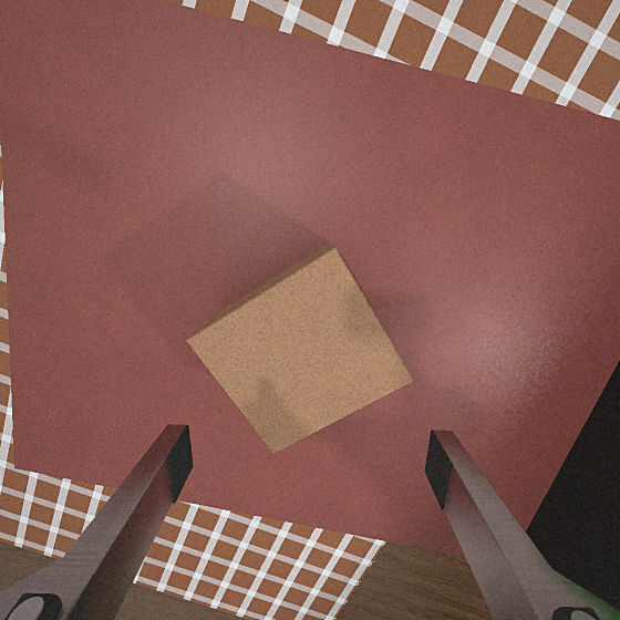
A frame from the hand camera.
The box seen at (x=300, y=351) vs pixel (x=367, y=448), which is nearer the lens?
The box seen at (x=300, y=351)
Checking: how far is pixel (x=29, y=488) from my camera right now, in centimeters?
29.6 cm
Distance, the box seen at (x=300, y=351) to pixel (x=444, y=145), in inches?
6.8 in
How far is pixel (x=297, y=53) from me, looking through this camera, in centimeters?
19.7 cm
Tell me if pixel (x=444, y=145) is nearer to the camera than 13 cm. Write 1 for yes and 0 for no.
0
